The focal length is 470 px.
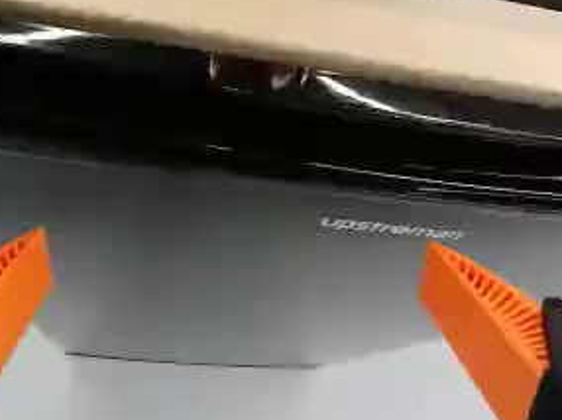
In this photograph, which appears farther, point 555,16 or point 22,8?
point 555,16

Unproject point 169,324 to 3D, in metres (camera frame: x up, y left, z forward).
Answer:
(-0.118, 0.117, 0.501)

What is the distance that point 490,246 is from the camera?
0.257 m

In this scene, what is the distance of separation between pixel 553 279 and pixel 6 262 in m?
0.310

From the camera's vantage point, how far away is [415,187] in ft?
0.647

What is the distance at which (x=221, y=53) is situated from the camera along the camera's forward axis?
6.58 inches

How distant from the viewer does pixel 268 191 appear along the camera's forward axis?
190 mm

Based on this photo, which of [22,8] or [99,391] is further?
[99,391]

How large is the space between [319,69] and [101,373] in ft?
2.589

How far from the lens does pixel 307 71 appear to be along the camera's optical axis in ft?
0.576

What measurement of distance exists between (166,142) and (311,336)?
1.405ft

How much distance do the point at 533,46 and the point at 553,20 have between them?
0.025 m

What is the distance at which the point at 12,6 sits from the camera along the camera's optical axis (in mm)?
148

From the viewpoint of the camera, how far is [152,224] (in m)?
0.227

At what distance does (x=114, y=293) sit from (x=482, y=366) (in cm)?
28.6

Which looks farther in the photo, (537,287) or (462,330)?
(537,287)

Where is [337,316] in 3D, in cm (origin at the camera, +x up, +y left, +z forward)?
(-9.4, -4.8, 44.1)

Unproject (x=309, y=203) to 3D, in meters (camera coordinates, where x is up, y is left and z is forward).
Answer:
(0.003, -0.011, 0.202)

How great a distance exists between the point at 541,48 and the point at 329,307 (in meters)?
0.255

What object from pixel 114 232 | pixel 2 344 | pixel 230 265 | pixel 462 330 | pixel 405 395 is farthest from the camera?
pixel 405 395

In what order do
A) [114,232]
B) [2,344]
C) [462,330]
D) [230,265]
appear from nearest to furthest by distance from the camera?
[2,344]
[462,330]
[114,232]
[230,265]

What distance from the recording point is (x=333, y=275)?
1.013 feet

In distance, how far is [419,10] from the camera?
0.198 meters
